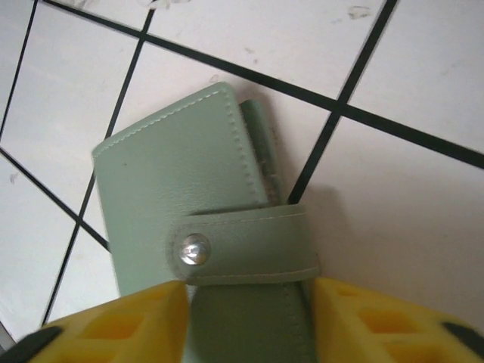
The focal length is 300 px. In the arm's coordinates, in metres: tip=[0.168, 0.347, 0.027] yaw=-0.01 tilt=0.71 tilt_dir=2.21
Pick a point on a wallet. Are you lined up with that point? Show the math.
Wallet: at (197, 215)
Going straight down, the gripper lands at: (248, 294)
Error right in the image ≈ -0.015 m
Error up in the image ≈ 0.025 m
Image right, in the arm's axes = (cos(yaw), sin(yaw)) = (cos(-0.01), sin(-0.01)) = (1.000, -0.010)
Image up, in the arm's axes = (-sin(yaw), cos(yaw)) = (0.010, 1.000)
Move = error right * image right + error up * image up = -0.015 * (1.000, -0.010) + 0.025 * (0.010, 1.000) = (-0.015, 0.025) m
Goal = tip + move = (0.168, 0.347) + (-0.015, 0.025) = (0.153, 0.372) m
Length of the move = sqrt((-0.015)^2 + 0.025^2) = 0.029 m
Lined up (within 0.02 m)? 0.029 >= 0.02, so no
